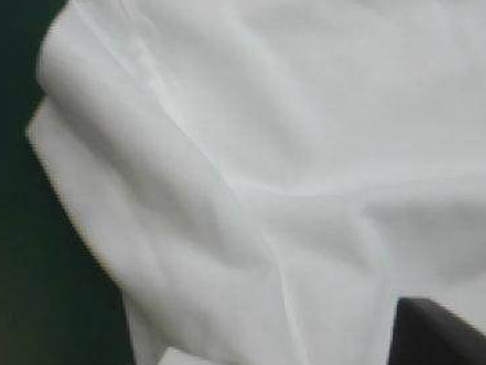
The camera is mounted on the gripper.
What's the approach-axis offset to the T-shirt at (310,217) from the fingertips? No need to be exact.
Still 0.13 metres.
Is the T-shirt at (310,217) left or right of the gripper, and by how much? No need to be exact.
About 0.05 metres right, I think.
